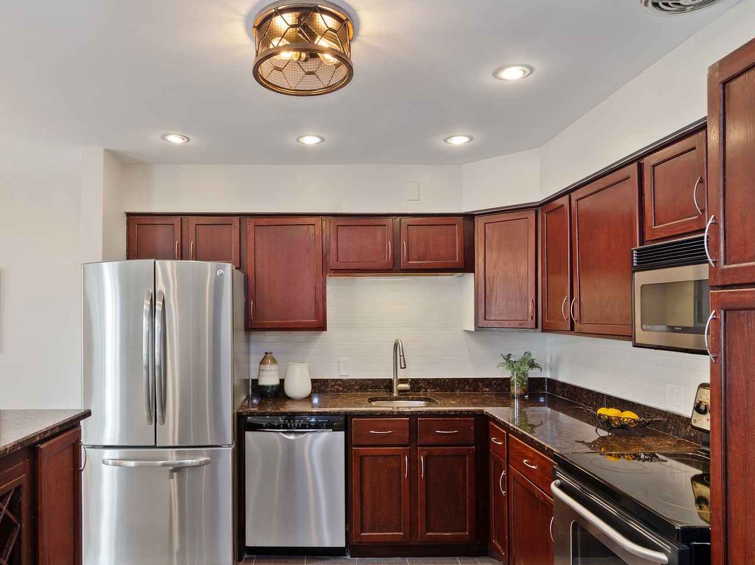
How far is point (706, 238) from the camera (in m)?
1.240
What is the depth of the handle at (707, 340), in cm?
124.5
